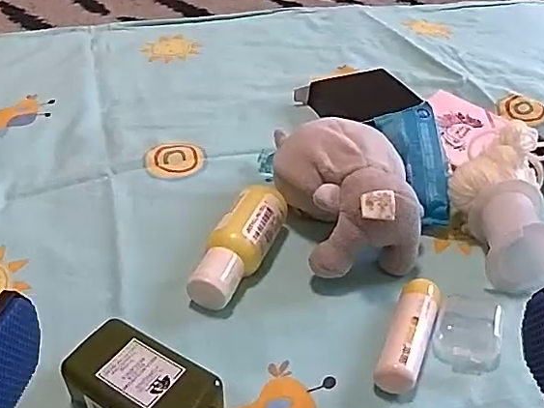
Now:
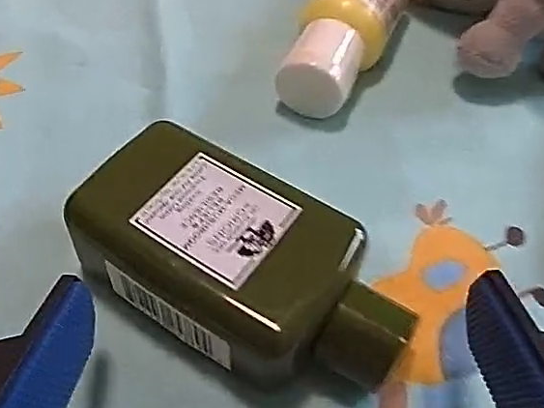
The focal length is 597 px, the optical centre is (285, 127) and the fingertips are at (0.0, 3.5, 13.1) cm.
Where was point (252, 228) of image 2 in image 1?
[158, 379]
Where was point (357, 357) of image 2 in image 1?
out of view
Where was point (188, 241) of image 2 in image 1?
[125, 386]
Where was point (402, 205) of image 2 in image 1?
[261, 365]
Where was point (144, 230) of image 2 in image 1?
[102, 380]
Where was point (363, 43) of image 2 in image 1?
[243, 262]
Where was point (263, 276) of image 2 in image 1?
[162, 403]
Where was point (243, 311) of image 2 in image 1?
out of view
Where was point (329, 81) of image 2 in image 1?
[216, 291]
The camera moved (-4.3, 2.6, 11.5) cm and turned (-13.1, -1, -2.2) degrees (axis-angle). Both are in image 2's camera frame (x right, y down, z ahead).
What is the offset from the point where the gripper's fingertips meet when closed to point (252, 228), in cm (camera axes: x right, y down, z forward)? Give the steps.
In image 1: (158, 379)
Lens distortion: too large to triangulate
Depth ≈ 12.7 cm
Right of the camera = (x − centre x) × depth / focal length = (252 − 285) × 12.7 / 597 = -0.7 cm
Down from the camera = (y − centre y) × depth / focal length = (228 − 127) × 12.7 / 597 = 2.1 cm
From the fingertips = (right, down, depth) − fingertips = (-0.7, 2.1, 12.7) − (0.0, 3.5, 13.1) = (-0.7, -1.4, -0.4) cm
Is that point where the fingertips would close? maybe
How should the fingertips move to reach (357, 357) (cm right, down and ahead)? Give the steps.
In image 1: out of view, so can't triangulate
Depth ≈ 12.0 cm
Right of the camera ≈ 1.5 cm
Down from the camera ≈ 4.9 cm
From the fingertips = (right, down, depth) − fingertips = (1.5, 4.9, 12.0) − (0.0, 3.5, 13.1) = (1.5, 1.4, -1.1) cm
Is that point where the fingertips would close? maybe
